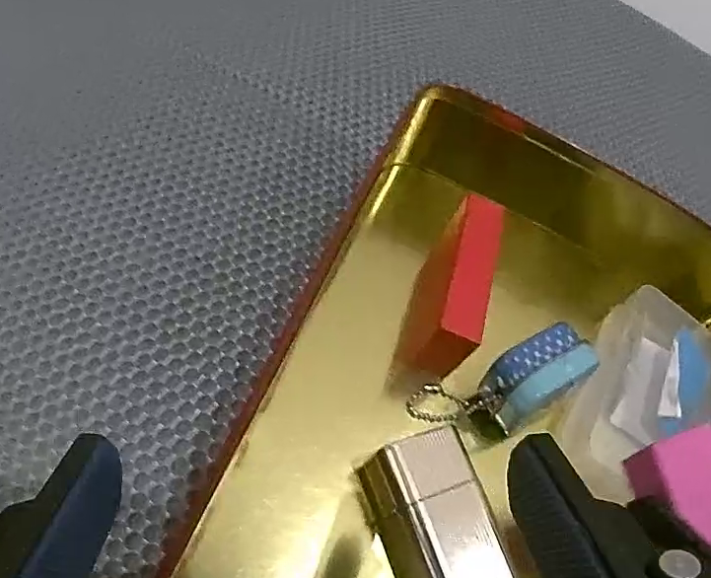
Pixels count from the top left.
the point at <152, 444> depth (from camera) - 194 mm.
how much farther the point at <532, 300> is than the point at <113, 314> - 36 mm.
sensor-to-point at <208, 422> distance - 202 mm.
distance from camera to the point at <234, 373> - 213 mm.
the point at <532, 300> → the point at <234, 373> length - 126 mm.
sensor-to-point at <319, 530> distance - 189 mm.
